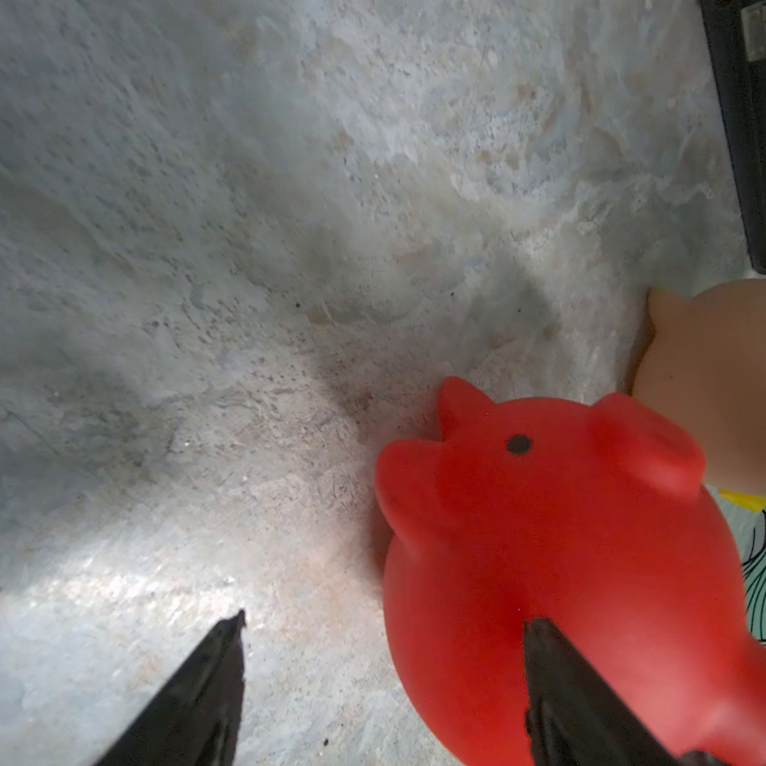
lateral correction for the red pig: Right
fingertip plane to the red pig: 25 millimetres
